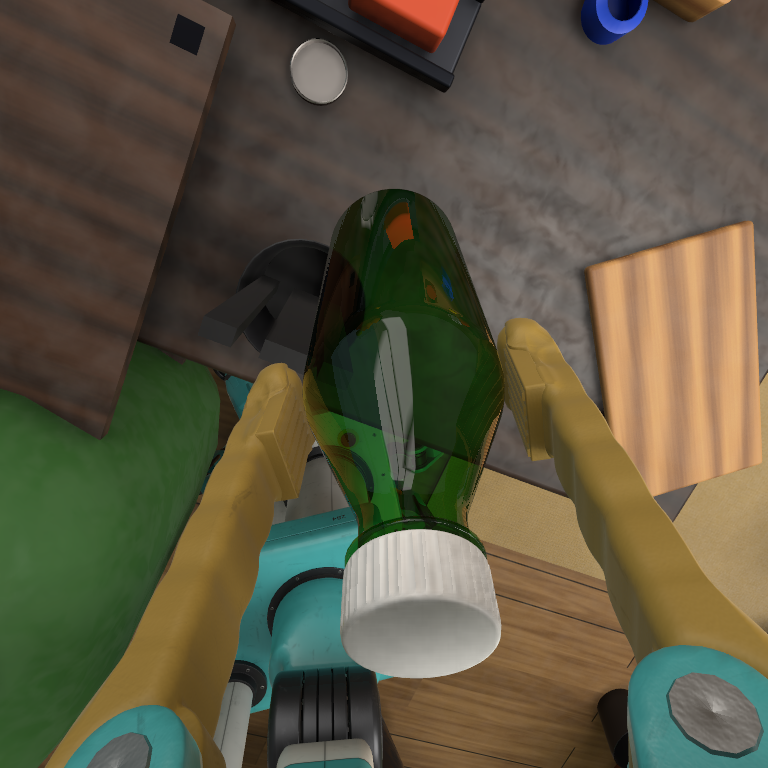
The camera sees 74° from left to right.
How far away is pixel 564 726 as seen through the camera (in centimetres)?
201.1

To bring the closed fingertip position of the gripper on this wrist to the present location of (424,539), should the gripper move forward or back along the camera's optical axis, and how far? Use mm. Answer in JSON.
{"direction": "back", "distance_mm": 70}

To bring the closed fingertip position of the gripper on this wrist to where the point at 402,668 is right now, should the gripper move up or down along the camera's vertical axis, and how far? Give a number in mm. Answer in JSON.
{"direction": "down", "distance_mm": 62}

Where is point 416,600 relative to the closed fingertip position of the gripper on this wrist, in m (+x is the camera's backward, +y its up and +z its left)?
(0.080, -0.041, 0.000)

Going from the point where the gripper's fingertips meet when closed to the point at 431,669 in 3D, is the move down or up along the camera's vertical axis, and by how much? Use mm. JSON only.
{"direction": "down", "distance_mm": 63}

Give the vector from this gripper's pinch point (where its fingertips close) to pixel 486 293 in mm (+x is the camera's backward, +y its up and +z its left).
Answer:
(-399, 104, -110)

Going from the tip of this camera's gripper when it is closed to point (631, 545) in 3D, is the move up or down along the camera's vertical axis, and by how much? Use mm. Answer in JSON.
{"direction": "down", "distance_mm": 27}

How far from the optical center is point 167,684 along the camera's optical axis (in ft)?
0.270

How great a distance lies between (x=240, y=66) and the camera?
0.485 m

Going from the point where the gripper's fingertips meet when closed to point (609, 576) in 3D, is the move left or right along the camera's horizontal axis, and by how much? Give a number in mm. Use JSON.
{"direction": "right", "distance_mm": 36}

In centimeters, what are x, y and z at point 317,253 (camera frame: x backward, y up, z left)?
(-54.0, 14.0, 7.1)

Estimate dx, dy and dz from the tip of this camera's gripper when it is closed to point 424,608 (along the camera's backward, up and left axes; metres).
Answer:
(0.079, -0.043, -0.001)

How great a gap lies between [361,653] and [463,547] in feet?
0.103

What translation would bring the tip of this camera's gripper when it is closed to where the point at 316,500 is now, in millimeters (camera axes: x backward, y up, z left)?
(-744, -212, 129)

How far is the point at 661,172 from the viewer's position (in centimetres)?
55.8

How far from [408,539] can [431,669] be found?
0.032 m

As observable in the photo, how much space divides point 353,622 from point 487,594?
0.092ft

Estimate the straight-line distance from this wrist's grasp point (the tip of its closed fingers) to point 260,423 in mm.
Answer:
53

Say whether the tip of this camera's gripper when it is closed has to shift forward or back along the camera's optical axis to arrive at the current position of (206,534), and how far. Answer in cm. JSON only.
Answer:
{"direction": "back", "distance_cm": 6.6}

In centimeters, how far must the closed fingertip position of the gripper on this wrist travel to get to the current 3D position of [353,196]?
40.7
